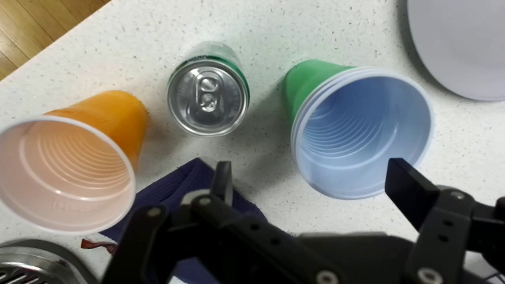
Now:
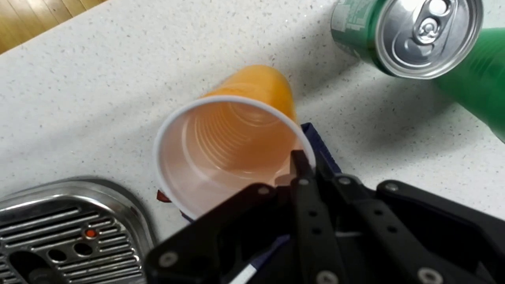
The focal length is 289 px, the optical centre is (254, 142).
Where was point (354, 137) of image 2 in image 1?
[240, 162]
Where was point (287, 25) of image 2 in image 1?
[148, 84]
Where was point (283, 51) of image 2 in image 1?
[152, 105]
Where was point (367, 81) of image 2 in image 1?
hidden
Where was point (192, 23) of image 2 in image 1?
[64, 98]
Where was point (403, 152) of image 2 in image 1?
[287, 165]
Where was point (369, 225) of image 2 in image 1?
on the gripper
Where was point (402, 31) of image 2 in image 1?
[188, 105]
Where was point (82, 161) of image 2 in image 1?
[5, 228]
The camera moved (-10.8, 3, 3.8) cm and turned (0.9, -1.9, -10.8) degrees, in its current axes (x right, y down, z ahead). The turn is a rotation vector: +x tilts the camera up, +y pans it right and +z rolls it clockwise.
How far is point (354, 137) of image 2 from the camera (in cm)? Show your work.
In image 1: (240, 162)
Lens distortion: small
Without the rotation = (240, 162) rotated by (-0.9, 1.9, 10.8) degrees = (246, 164)
Shift in x = 246 - 354 = -108 px
Pixels from centre = 246 - 254 = -8 px
Depth = (focal length × move right - pixels from centre × move ahead) / shift = (289 × (-10.8) - (-8) × 3.8) / (-108) = (-3121.2 - (-30.4)) / (-108) = -3090.8 / (-108) = 28.6 cm
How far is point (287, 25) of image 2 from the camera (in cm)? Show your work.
In image 1: (148, 84)
Lens distortion: small
Without the rotation = (148, 84) rotated by (-0.9, 1.9, 10.8) degrees = (171, 72)
Shift in x = 171 - 287 = -116 px
Pixels from centre = 171 - 254 = -83 px
Depth = (focal length × move right - pixels from centre × move ahead) / shift = (289 × (-10.8) - (-83) × 3.8) / (-116) = (-3121.2 - (-315.4)) / (-116) = -2805.8 / (-116) = 24.2 cm
